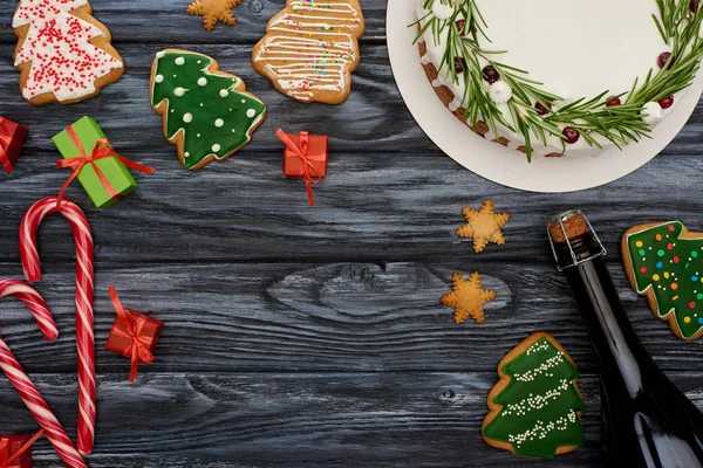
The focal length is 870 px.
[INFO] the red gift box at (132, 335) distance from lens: 69.3 cm
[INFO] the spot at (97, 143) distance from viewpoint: 68.8 cm
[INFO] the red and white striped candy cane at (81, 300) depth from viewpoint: 69.5 cm
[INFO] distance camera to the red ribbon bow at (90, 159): 68.9 cm
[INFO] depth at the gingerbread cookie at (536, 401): 70.3 cm
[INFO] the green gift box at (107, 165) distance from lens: 69.3 cm
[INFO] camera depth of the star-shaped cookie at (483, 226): 70.8 cm
